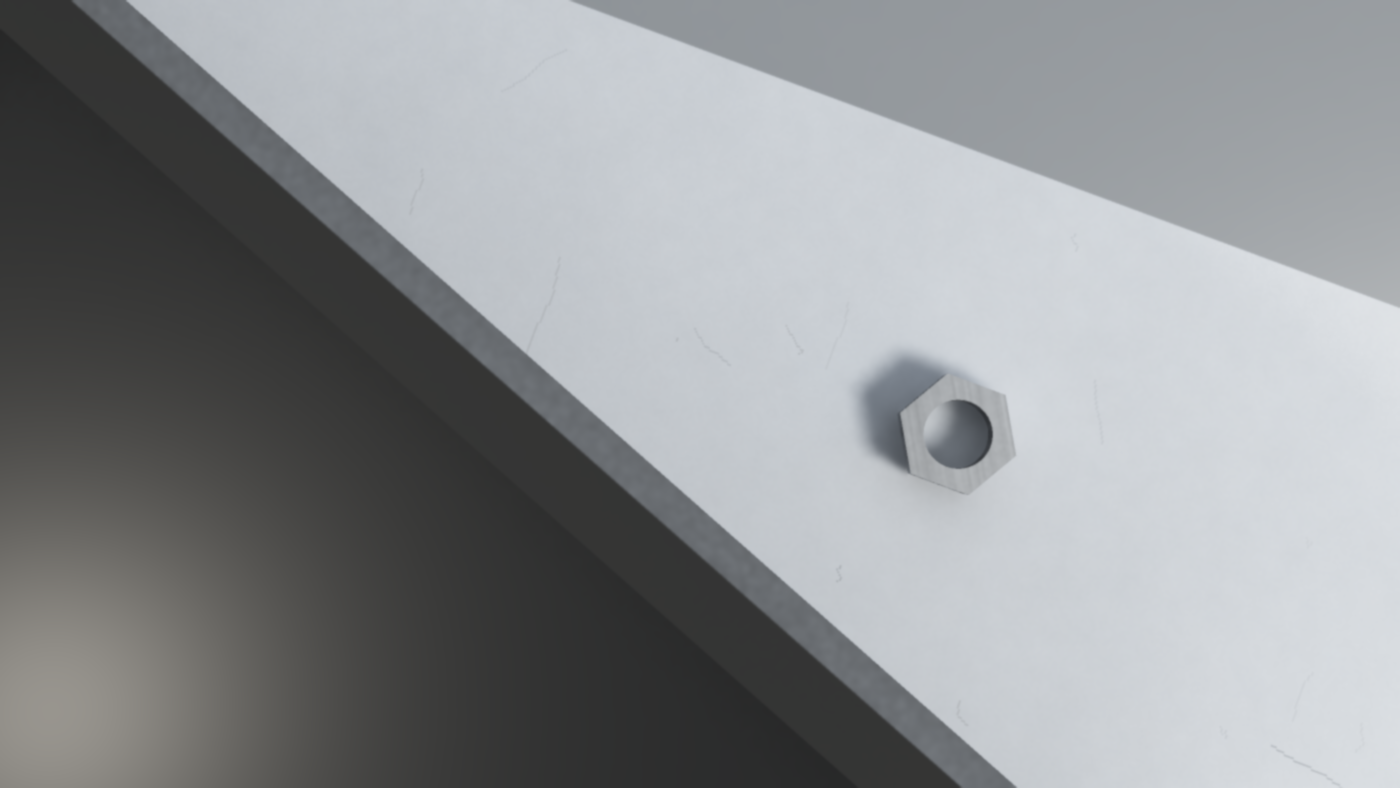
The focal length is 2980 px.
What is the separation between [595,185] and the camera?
17.97 inches

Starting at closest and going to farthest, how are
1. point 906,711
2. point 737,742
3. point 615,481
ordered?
point 615,481 < point 906,711 < point 737,742

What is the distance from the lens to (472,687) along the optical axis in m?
0.452

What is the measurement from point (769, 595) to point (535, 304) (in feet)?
0.407

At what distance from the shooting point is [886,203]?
17.95 inches

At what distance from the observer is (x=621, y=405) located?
1.495 ft

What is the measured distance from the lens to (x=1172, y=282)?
455 mm

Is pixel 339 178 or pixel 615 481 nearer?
pixel 615 481

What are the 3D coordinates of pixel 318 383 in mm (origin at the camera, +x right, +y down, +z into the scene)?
(-58, -2, 453)

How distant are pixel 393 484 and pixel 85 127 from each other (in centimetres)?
7.2

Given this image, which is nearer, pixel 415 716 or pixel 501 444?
pixel 501 444

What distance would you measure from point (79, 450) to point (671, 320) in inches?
3.63

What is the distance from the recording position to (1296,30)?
1.318 meters

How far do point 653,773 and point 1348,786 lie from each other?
0.347ft

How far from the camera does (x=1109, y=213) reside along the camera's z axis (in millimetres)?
455

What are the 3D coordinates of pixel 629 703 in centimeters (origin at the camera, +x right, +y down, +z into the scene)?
(-1.1, 4.7, 45.2)

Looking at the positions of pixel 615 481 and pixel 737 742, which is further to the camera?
pixel 737 742

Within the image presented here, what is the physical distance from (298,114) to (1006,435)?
11.9 centimetres

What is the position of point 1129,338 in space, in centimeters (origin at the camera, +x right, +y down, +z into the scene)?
(6.6, -0.8, 45.5)

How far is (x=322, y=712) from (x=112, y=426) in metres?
0.054

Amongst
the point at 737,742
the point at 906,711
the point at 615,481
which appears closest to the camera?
the point at 615,481

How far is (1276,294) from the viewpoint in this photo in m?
0.455

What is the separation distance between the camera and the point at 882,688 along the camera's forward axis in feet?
1.198
